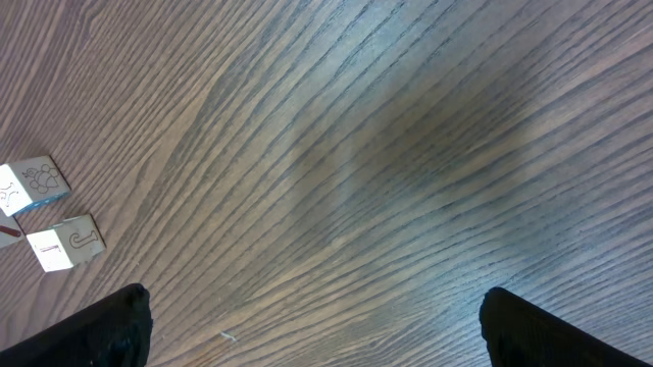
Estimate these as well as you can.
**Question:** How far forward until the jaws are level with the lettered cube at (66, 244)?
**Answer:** 121 mm

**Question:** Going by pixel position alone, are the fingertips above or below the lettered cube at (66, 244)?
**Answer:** Below

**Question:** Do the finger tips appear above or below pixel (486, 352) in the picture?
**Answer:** Above

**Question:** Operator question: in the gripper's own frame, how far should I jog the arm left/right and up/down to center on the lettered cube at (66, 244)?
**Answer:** Left 183 mm, down 66 mm

